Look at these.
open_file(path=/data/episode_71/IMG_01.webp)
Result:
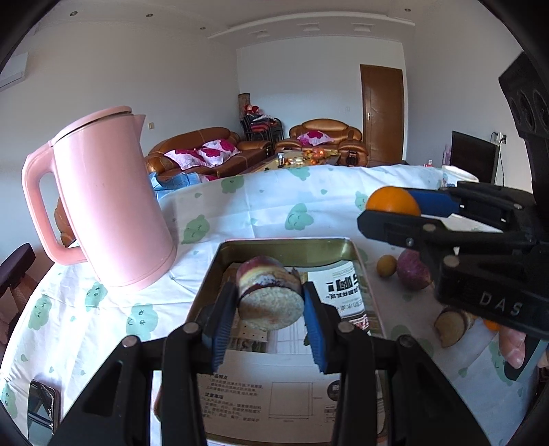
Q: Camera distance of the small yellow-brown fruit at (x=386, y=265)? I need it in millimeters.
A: 216 millimeters
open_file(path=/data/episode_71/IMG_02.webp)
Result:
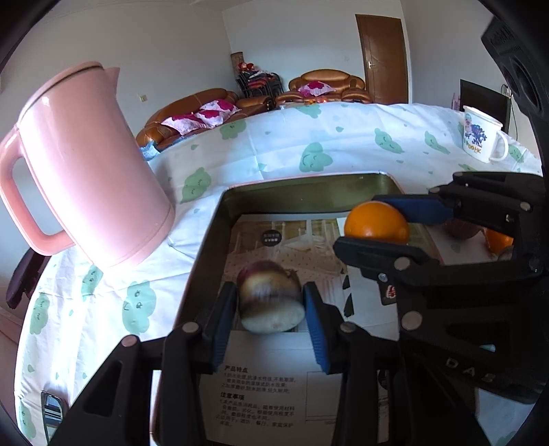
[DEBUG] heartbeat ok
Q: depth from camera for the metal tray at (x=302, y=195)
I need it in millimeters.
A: 184 millimeters
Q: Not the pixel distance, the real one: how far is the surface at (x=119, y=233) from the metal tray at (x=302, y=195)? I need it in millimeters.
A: 190 millimeters
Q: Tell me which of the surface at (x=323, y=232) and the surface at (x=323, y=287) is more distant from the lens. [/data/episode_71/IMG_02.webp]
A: The surface at (x=323, y=232)
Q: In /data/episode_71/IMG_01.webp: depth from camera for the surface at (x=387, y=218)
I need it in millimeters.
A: 103 millimeters
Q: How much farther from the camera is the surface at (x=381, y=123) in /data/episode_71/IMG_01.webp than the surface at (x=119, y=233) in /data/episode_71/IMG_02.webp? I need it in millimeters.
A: 3127 millimeters
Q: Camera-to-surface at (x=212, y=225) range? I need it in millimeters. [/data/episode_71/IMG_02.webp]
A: 149 millimeters
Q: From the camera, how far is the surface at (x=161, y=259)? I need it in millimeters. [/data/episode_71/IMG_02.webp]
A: 199 millimeters
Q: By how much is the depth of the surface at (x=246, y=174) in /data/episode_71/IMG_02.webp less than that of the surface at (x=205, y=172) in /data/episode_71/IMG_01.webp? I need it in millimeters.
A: 1757 millimeters
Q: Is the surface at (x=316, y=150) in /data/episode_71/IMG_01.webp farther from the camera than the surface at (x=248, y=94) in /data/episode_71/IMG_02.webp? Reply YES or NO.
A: NO
